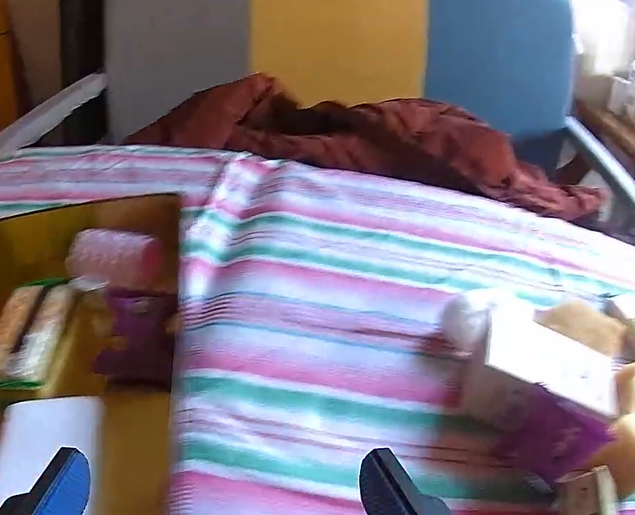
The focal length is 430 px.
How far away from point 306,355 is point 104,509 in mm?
156

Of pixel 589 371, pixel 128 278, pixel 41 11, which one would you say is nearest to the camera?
pixel 589 371

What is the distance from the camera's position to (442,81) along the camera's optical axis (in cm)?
87.5

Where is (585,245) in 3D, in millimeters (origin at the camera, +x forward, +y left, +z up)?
(440, -322, 29)

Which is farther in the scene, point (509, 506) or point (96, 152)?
point (96, 152)

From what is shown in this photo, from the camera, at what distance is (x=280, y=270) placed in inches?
13.13

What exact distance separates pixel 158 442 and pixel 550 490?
0.244m

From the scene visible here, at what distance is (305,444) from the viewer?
0.222m

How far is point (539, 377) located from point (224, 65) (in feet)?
2.985

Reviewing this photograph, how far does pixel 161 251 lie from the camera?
1.017ft

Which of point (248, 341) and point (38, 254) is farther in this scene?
point (38, 254)

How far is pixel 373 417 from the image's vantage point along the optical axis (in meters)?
0.243

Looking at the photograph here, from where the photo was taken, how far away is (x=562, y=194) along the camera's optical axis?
575 mm

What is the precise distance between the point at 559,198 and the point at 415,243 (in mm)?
334

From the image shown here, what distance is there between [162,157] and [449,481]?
0.452 meters

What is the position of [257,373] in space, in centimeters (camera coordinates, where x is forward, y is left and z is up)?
(25.5, 3.6, -7.1)

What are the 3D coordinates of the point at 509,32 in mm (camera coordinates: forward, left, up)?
(806, -453, 517)

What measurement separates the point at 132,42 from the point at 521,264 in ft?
3.136

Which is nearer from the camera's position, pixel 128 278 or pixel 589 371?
pixel 589 371

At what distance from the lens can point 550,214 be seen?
506 millimetres

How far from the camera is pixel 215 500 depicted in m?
0.188

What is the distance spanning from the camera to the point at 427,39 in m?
0.838

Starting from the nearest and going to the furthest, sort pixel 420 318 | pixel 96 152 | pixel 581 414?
pixel 581 414
pixel 420 318
pixel 96 152
